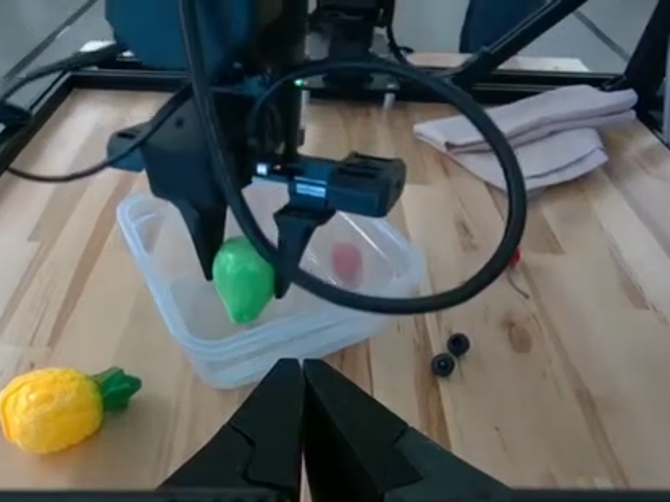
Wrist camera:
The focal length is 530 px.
Input: To keep the green pear-shaped fruit at (244, 280) from colliding with the yellow pineapple, which sideways direction in the image should it not be moved, right or left?
Output: left
Input: If the column index for the yellow pineapple were accidentally copied from the green pear-shaped fruit at (244, 280), would it be too small or too large, with columns numbered left to right?
Output: too large
